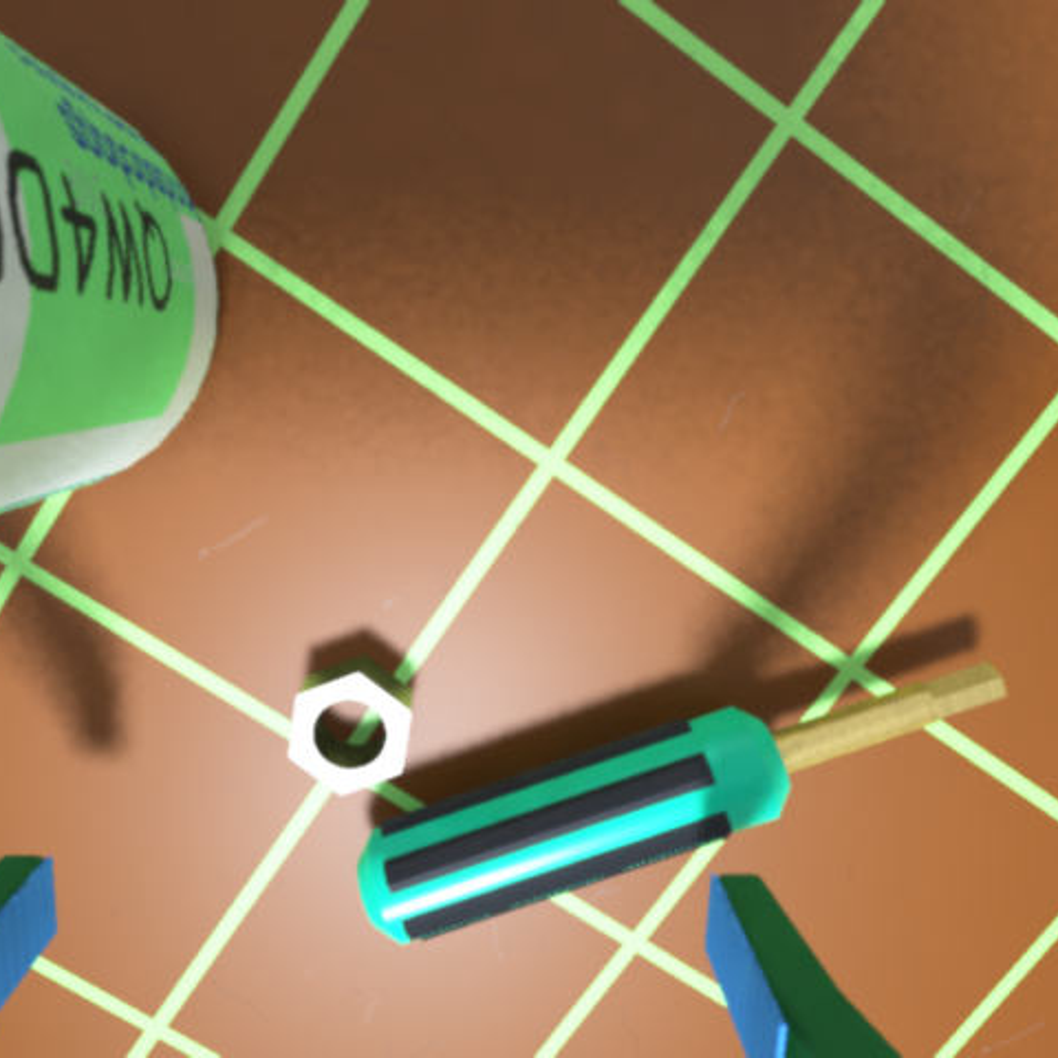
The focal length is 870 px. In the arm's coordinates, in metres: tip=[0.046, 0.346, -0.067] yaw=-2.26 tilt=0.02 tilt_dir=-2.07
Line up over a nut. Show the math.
Nut: at (336, 752)
Going straight down, the gripper lands at: (392, 834)
Gap right in the image ≈ -0.009 m
Gap up in the image ≈ 0.009 m
Image right, in the arm's axes = (cos(yaw), sin(yaw)) = (cos(-2.26), sin(-2.26)) = (-0.636, -0.772)
Image up, in the arm's axes = (-sin(yaw), cos(yaw)) = (0.772, -0.636)
Move = gap right * image right + gap up * image up = -0.009 * (-0.636, -0.772) + 0.009 * (0.772, -0.636) = (0.013, 0.001) m
Goal = tip + move = (0.046, 0.346) + (0.013, 0.001) = (0.059, 0.347) m
Length of the move = sqrt(0.013^2 + 0.001^2) = 0.013 m
Already lined up (within 0.02 m)? 0.013 < 0.02, so yes
